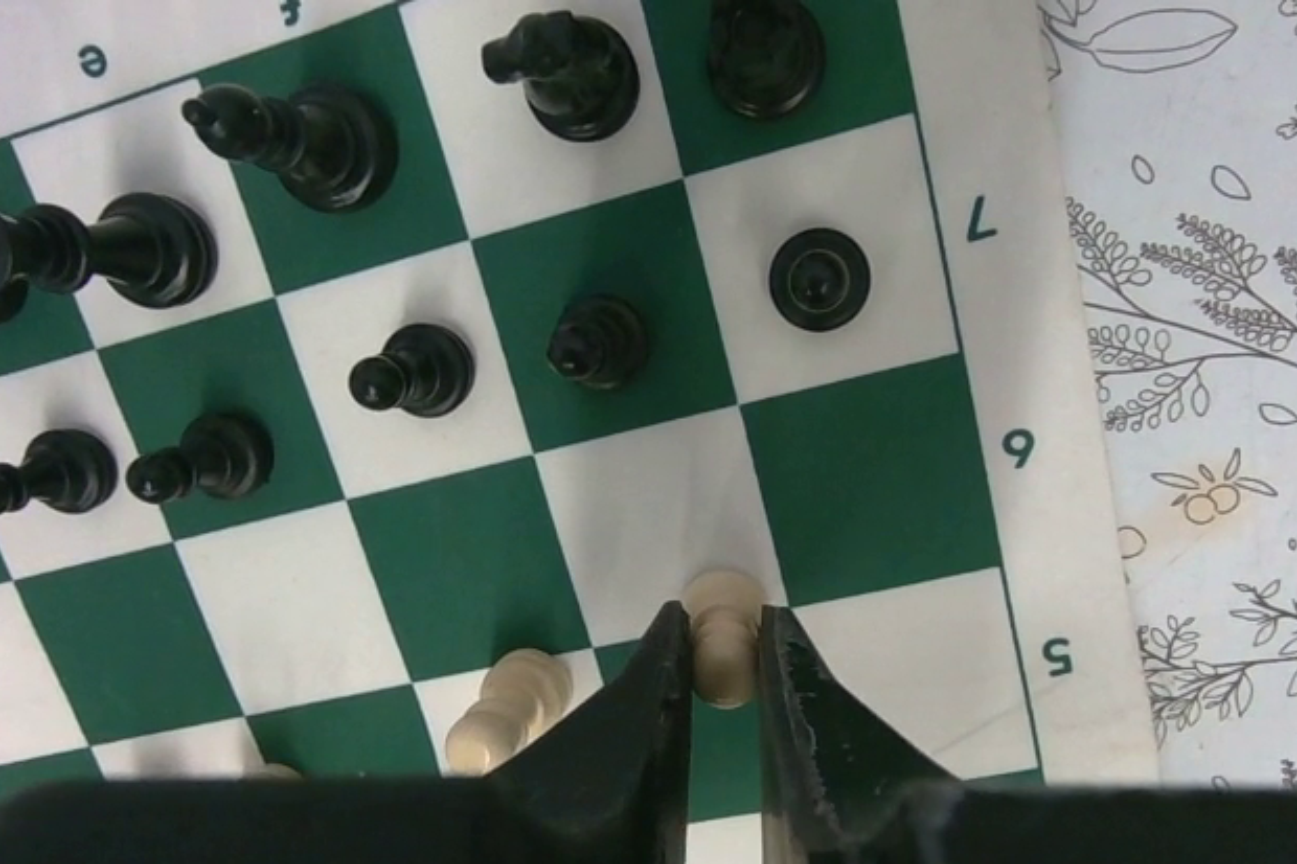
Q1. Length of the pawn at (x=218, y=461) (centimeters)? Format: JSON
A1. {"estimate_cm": 2.1}

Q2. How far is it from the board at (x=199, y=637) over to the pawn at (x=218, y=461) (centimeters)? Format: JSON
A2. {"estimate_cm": 4.2}

